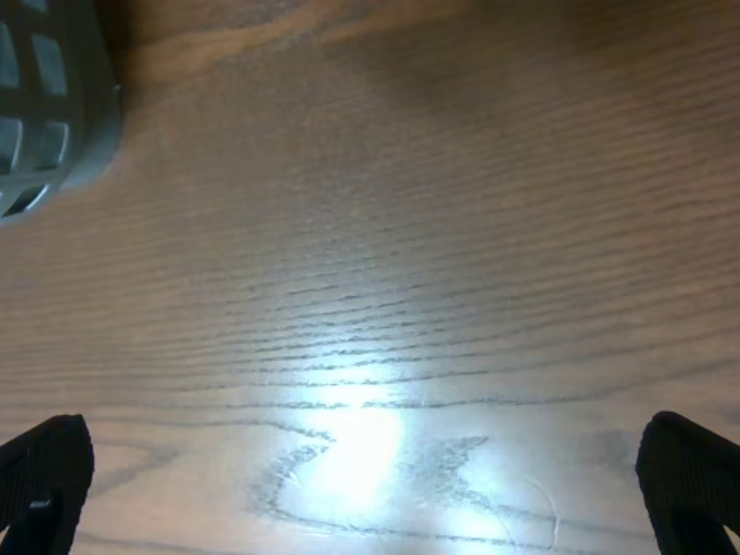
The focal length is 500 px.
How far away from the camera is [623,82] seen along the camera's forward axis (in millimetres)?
186

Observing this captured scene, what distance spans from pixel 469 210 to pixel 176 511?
0.227m

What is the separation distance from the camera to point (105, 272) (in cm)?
25.0

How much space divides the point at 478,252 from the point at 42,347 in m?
0.236

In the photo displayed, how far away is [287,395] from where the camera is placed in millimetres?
246

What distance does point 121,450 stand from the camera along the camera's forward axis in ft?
0.902

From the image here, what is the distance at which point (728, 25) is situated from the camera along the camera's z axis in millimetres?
175

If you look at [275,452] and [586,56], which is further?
[275,452]

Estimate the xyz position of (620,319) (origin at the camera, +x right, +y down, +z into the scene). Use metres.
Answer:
(0.104, 0.018, 0.206)

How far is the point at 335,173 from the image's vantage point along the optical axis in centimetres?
21.6

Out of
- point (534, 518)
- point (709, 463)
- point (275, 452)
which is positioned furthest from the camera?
point (275, 452)

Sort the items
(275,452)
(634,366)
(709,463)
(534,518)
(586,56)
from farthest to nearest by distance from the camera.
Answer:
(275,452)
(534,518)
(634,366)
(586,56)
(709,463)

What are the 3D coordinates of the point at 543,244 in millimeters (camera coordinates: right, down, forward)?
(71, -14, 205)

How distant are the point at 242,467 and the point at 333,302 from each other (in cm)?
10.6

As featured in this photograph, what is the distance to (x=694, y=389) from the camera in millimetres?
206

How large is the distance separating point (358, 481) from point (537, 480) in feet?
0.280

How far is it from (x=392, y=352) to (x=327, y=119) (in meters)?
0.106

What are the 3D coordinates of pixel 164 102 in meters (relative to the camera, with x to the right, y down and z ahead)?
(-0.093, -0.079, 0.224)

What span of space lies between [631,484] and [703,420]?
0.042m

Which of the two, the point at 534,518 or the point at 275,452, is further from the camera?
the point at 275,452

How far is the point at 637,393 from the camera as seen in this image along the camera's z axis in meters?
0.211

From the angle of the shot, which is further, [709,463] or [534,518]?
[534,518]

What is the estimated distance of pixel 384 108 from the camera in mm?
205
